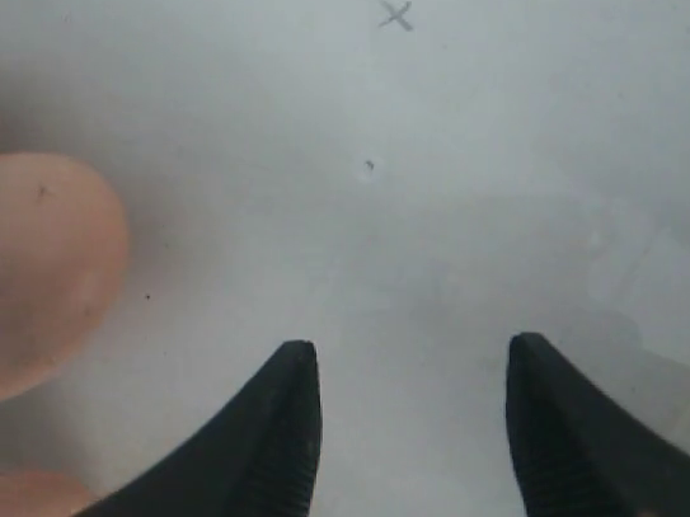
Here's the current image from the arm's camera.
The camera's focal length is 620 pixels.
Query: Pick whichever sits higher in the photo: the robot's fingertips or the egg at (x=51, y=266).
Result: In the photo, the egg at (x=51, y=266) appears higher than the robot's fingertips.
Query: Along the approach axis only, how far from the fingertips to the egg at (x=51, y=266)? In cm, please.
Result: For the fingertips to be even with the egg at (x=51, y=266), the arm must advance 2.2cm.
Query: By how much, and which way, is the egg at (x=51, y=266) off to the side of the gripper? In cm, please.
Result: Relative to the jaws, the side-to-side position of the egg at (x=51, y=266) is 7.7cm left.
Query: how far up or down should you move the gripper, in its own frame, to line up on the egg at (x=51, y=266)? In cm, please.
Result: In the end effector frame, the vertical misalignment between the approach axis and the egg at (x=51, y=266) is 1.5cm up.
